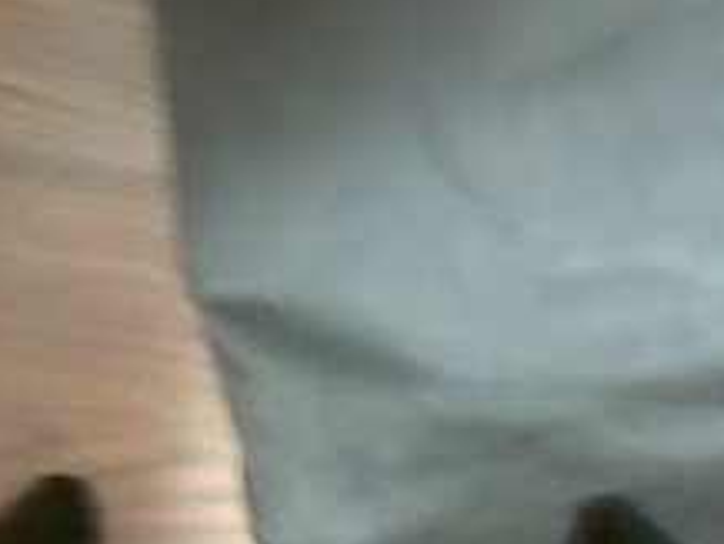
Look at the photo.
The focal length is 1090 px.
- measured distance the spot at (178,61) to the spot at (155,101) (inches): 0.4
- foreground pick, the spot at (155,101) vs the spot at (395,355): spot at (155,101)
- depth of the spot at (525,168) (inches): 8.8
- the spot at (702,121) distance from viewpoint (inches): 8.4
